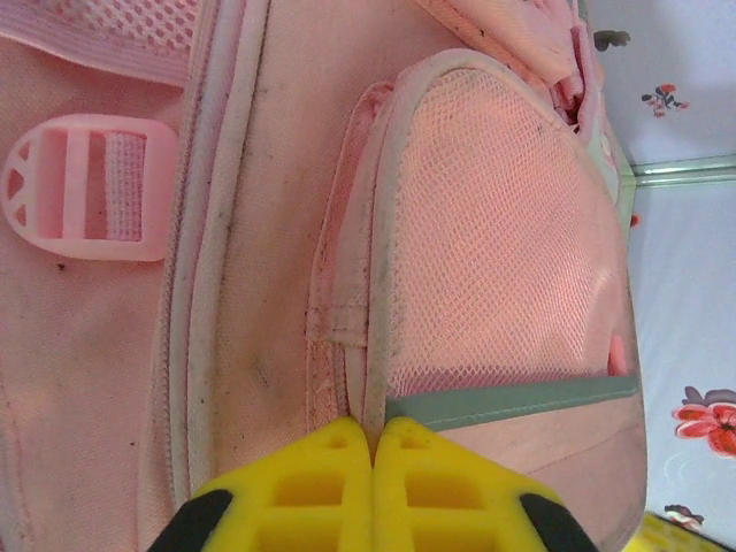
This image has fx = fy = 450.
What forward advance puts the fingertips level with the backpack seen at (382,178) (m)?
0.030 m
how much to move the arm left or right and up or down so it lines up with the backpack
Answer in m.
0.002 m to the right, then 0.042 m up
